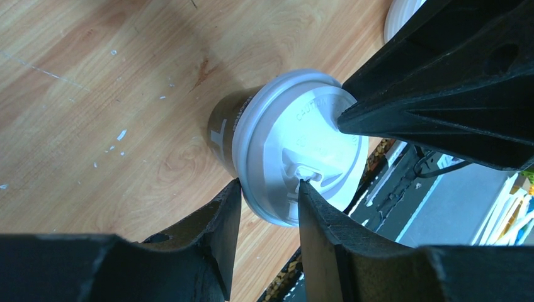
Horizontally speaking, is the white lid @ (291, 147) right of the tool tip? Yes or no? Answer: yes
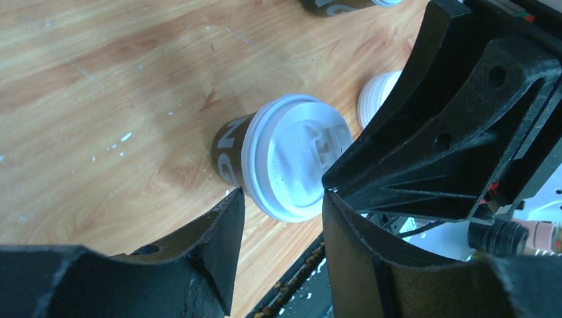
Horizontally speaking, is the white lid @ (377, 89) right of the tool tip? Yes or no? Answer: yes
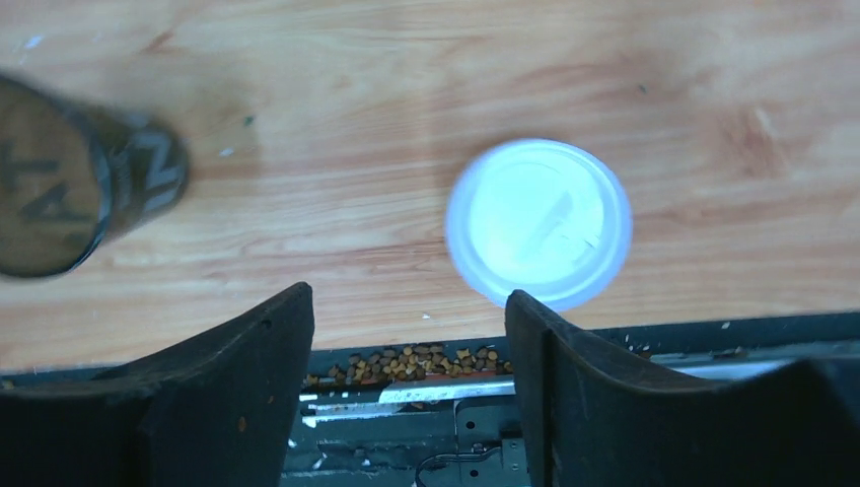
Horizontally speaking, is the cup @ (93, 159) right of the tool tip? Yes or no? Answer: no
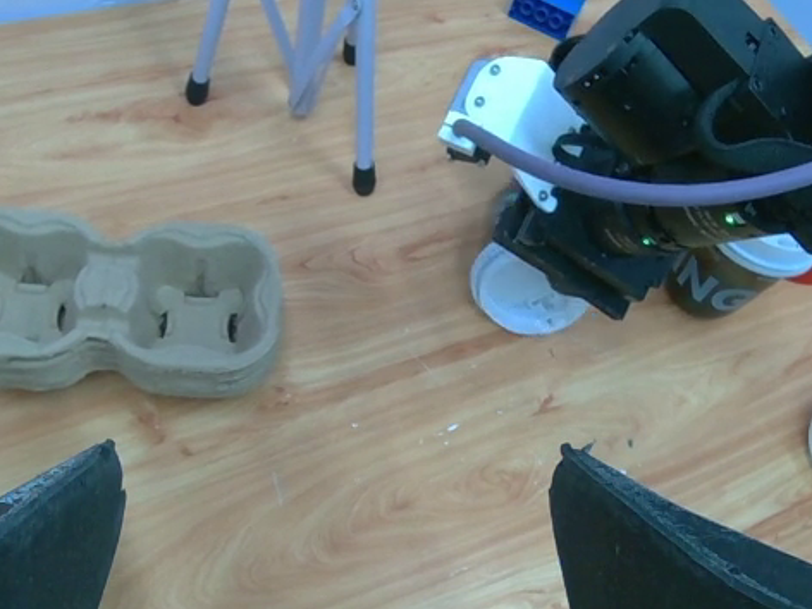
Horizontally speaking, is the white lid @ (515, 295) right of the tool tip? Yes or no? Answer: yes
